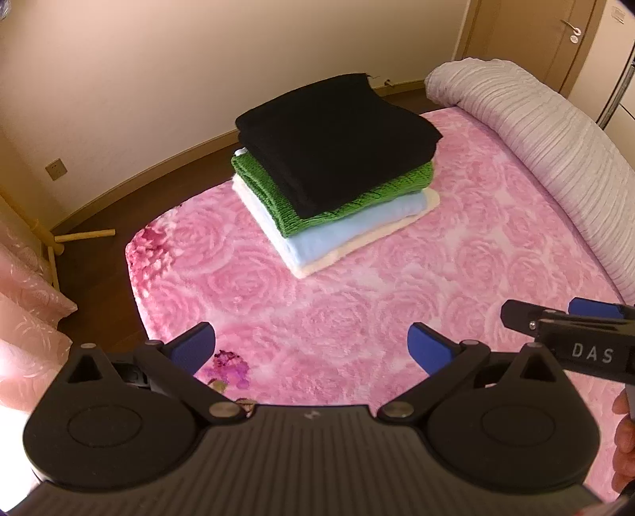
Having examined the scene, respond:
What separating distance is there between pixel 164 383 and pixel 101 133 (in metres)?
1.267

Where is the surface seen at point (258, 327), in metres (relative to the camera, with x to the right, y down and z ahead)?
(-0.074, 0.100, 0.402)

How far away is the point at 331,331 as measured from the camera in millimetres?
414

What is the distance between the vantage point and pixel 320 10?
972 mm

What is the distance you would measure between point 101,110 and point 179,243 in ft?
2.886

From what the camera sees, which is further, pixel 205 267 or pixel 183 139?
pixel 183 139

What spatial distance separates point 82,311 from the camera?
2.934 ft

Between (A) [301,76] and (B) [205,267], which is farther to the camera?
(A) [301,76]

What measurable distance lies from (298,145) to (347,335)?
26.7 centimetres

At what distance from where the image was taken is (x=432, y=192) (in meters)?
0.527

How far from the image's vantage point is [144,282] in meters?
0.415

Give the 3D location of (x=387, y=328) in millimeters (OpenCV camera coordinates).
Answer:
(113, 109, 427)

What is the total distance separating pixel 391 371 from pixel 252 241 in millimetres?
291

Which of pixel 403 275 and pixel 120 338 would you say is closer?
pixel 403 275

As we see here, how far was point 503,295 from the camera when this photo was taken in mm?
474

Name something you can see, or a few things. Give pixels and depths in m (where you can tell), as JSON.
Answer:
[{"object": "pink rose-patterned bed", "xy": [357, 317], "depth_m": 0.429}, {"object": "rolled grey ribbed quilt", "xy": [535, 131], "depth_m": 0.563}, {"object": "green knit", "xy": [357, 200], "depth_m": 0.385}, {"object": "black garment", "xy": [337, 138], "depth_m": 0.362}, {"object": "wooden door", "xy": [571, 35]}]

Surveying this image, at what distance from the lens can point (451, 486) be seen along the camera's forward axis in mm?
36

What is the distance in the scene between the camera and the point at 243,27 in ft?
2.931
